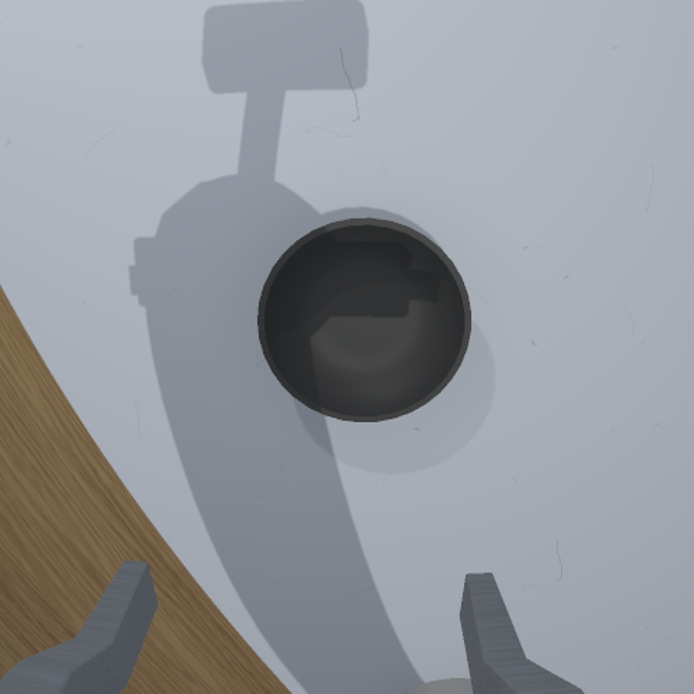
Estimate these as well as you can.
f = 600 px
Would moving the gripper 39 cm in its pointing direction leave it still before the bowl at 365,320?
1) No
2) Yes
1

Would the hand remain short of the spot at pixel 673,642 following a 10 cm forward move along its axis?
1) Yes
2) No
1

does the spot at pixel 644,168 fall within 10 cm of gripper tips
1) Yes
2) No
2

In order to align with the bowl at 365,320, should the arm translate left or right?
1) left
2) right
2

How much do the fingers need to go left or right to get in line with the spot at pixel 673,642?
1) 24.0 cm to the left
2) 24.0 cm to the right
2

